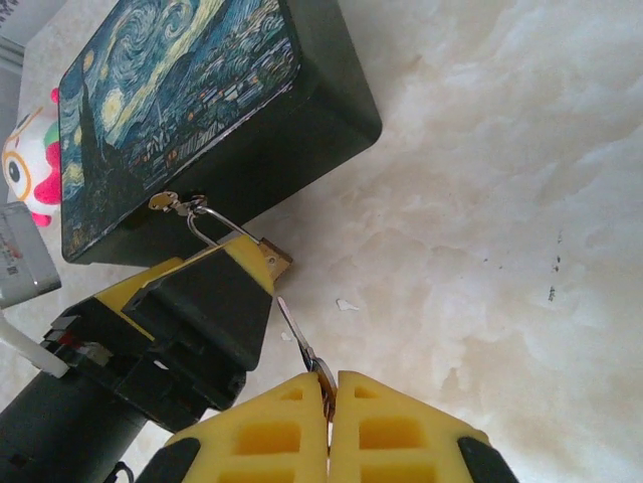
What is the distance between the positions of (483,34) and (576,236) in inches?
4.80

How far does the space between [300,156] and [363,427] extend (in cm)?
19.0

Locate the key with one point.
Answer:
(299, 340)

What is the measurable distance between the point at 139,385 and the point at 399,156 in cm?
18.3

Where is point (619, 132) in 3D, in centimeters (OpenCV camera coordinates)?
(13.3, -5.1, 17.5)

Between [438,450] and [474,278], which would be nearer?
[438,450]

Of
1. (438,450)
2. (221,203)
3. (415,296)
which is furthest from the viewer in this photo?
(221,203)

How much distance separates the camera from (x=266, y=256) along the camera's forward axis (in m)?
0.262

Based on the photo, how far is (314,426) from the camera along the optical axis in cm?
6.7

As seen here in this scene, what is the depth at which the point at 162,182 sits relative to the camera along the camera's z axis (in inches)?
9.05

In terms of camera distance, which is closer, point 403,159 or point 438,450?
point 438,450

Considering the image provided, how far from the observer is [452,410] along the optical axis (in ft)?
0.659

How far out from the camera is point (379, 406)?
0.243ft

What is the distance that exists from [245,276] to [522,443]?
5.91 inches

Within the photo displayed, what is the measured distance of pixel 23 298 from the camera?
169mm

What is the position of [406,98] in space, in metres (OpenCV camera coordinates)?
(0.052, -0.090, 0.240)

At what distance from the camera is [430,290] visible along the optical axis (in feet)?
0.710

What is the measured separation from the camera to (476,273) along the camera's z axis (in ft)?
0.667
